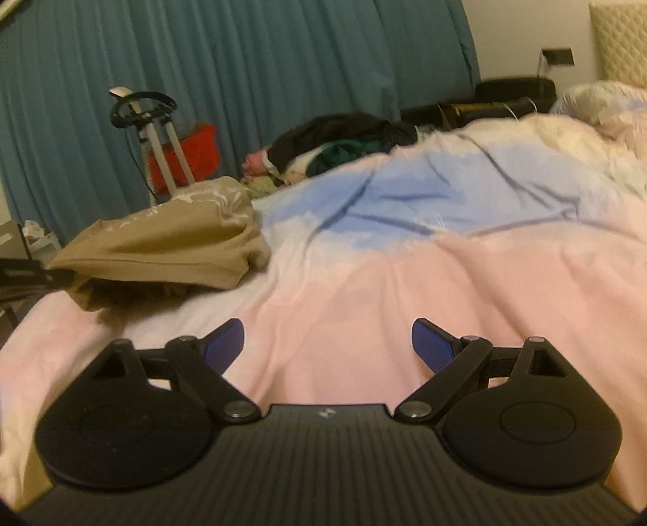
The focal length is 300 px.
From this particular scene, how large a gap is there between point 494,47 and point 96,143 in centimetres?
229.4

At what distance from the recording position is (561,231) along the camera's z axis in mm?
210

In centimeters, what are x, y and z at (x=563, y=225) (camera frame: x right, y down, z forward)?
(21.5, -2.6, 21.6)

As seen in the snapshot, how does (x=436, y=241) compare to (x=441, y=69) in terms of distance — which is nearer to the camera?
(x=436, y=241)

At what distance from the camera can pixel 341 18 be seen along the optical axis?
120.9 centimetres

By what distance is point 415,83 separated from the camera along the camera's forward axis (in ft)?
4.745

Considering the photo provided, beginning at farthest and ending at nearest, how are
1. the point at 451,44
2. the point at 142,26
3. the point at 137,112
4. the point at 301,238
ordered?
the point at 451,44 → the point at 142,26 → the point at 137,112 → the point at 301,238

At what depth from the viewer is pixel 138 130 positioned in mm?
795

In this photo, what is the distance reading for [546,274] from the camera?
175mm

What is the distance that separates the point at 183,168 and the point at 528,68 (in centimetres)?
174.1

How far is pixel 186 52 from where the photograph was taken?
1.113m

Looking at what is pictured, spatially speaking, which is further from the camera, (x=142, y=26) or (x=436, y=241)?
(x=142, y=26)

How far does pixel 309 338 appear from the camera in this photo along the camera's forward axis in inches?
7.90

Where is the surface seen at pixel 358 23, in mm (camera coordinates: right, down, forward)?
(149, -1196, 1234)

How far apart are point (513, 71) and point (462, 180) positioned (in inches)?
60.47

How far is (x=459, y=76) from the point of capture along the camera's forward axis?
4.861 ft

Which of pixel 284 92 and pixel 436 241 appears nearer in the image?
pixel 436 241

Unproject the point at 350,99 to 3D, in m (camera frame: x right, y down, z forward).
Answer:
(0.106, -0.793, 1.412)

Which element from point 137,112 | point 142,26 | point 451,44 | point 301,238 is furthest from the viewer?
point 451,44

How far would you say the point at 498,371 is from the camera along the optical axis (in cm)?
8.0

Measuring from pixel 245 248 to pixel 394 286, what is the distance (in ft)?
0.487

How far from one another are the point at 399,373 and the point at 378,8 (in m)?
1.782

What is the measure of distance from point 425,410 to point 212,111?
1537 mm
